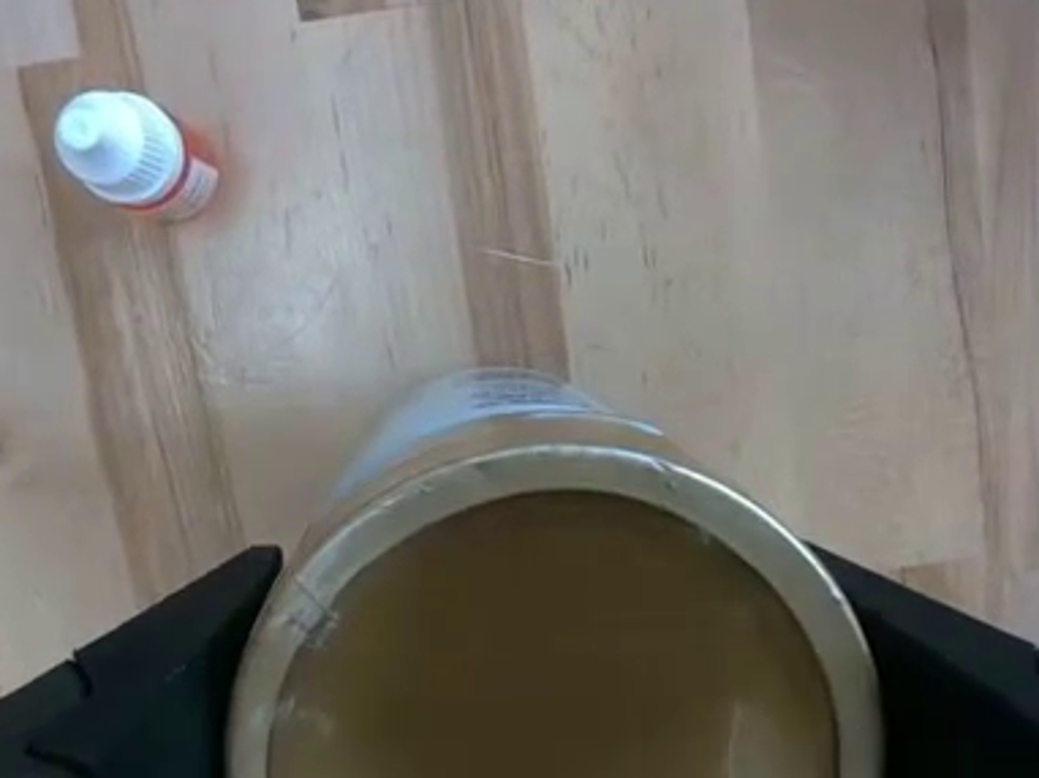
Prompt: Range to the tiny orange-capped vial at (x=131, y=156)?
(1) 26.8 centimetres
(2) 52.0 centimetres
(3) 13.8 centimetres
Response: 3

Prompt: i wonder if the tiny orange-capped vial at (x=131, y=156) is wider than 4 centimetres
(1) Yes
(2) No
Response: 2

